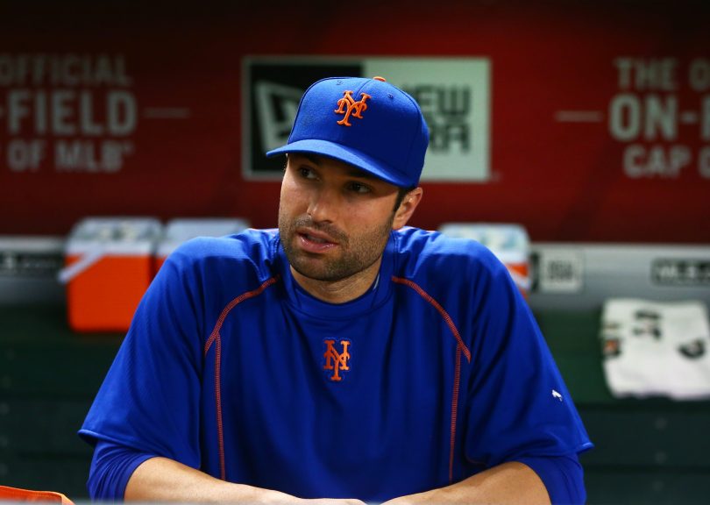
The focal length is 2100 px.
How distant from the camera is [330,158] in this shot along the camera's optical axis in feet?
9.87

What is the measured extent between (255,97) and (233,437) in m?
4.58

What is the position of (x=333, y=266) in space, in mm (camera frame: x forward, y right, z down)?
(3070, -31, 20)

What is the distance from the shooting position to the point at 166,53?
25.2 ft

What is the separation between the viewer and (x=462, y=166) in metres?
7.76

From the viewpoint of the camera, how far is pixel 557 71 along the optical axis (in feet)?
25.1

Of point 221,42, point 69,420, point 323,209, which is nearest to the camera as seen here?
point 323,209

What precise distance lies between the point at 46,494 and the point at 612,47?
5349 mm

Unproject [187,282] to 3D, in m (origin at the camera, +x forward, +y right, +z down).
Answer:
(3.27, -0.26, 0.05)

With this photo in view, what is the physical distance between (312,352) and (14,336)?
151 inches

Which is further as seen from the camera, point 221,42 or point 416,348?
point 221,42

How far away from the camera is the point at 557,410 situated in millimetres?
3186

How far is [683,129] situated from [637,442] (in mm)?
1666

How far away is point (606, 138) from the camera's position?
25.2 ft

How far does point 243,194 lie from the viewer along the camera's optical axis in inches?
308

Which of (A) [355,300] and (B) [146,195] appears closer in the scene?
(A) [355,300]

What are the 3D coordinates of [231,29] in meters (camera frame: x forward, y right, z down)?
(7.66, -0.45, -0.81)

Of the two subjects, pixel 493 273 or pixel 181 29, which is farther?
pixel 181 29

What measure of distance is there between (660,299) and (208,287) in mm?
4672

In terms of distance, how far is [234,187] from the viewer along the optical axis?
7.82 m

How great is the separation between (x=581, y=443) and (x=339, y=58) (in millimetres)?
4627

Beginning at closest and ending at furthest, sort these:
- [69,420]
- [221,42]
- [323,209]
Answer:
[323,209] < [69,420] < [221,42]

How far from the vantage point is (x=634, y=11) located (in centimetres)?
753
